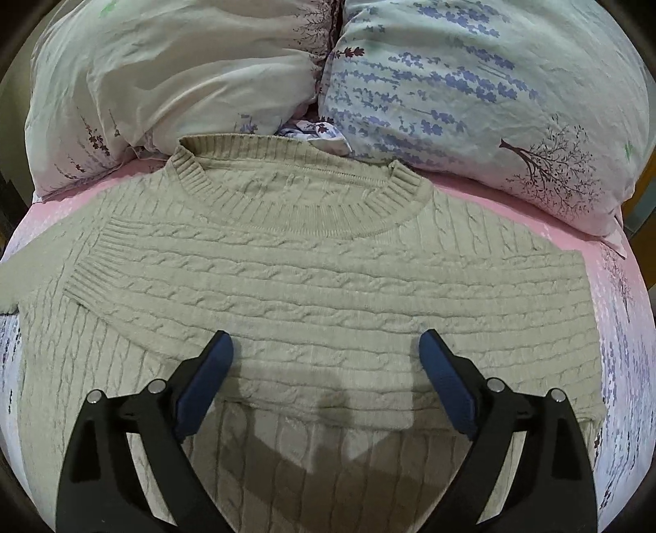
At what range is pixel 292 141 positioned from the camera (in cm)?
18.5

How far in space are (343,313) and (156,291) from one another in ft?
0.38

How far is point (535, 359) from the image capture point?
0.11 metres

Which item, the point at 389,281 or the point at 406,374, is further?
the point at 389,281

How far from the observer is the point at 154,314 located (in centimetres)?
12.4

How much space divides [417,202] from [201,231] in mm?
156

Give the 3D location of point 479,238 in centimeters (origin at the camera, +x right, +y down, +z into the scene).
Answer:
(11.0, -2.2, 16.0)

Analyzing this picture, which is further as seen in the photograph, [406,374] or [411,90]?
[411,90]

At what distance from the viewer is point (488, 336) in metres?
0.12

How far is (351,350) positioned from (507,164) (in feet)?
0.62

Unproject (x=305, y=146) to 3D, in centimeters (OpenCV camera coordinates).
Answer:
(-1.8, -9.9, 18.5)

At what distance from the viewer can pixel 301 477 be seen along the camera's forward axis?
85mm

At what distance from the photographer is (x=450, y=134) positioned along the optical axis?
0.16 meters

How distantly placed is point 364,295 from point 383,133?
0.13 m

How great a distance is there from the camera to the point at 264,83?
160 mm

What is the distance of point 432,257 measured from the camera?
0.15m

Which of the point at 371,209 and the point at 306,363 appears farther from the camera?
the point at 371,209
